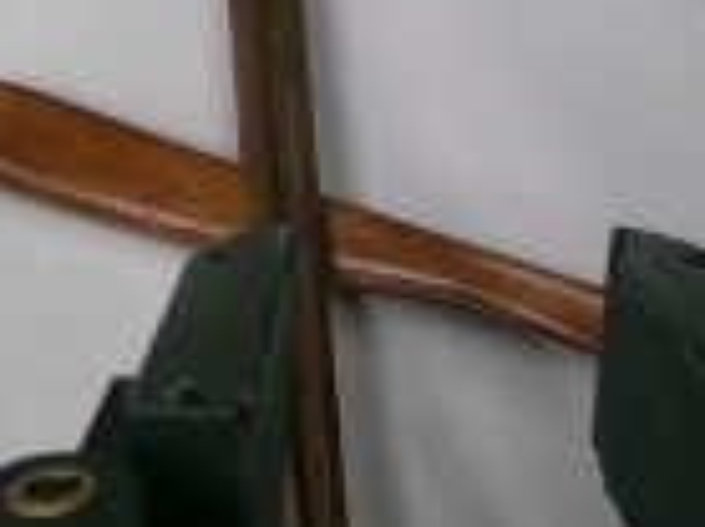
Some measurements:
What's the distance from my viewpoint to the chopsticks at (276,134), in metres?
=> 0.157 m.
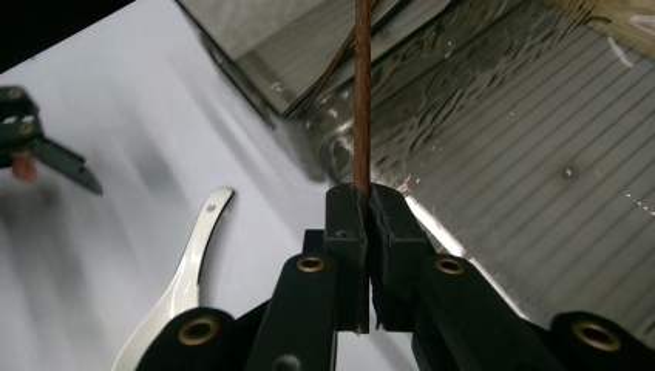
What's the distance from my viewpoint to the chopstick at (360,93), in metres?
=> 0.091 m.
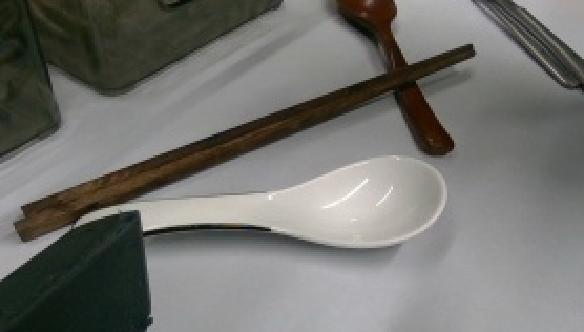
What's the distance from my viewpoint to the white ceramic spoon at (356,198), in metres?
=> 0.179 m.
